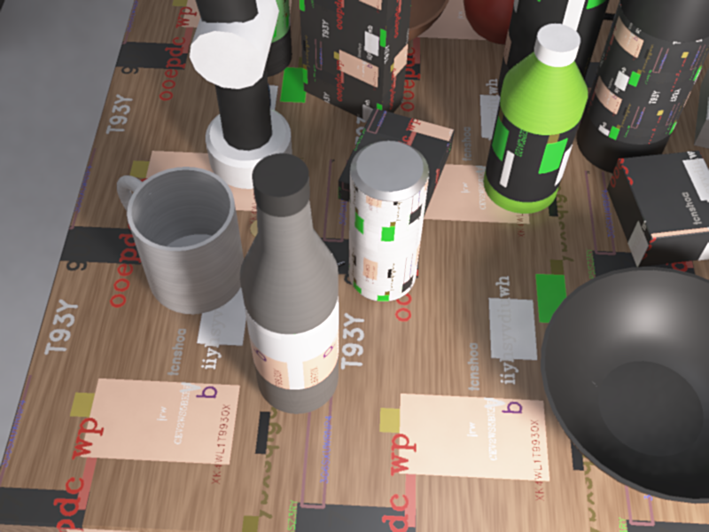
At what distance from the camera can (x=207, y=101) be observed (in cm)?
80.9

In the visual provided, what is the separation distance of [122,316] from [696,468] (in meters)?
0.432

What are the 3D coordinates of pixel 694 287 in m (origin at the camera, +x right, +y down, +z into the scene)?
(0.249, 0.016, 0.645)

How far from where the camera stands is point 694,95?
2.695ft

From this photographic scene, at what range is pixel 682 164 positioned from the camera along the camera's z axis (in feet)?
2.362

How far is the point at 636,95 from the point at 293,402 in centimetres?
35.7

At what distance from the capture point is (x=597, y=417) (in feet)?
2.074

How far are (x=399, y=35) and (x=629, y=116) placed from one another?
7.81 inches

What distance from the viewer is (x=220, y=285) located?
0.663 meters

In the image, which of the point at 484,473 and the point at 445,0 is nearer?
the point at 484,473

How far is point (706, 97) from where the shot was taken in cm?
78.2

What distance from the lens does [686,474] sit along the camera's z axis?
0.602 metres

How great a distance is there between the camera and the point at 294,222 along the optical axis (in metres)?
0.475

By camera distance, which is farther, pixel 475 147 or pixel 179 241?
pixel 475 147

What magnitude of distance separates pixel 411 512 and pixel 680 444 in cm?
19.7

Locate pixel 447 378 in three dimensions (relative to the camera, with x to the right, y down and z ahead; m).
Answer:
(0.069, 0.083, 0.653)

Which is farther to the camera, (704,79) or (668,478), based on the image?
(704,79)
